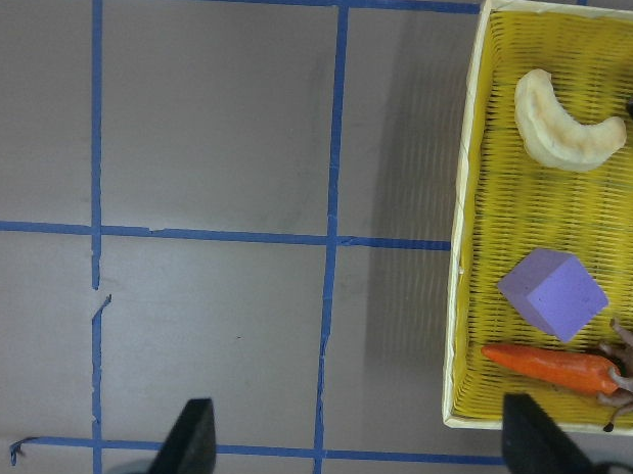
estimated depth of the surface at (276, 208): 49.2 centimetres
range to the surface at (257, 36): 46.9 centimetres
the surface at (59, 182) distance from viewpoint: 48.9 centimetres
depth at the surface at (133, 439): 52.6 centimetres
depth reading for the surface at (329, 279): 50.1 centimetres
the surface at (360, 318) to the surface at (329, 279) dist: 5.4 centimetres
the surface at (523, 273) camera depth: 46.7 centimetres
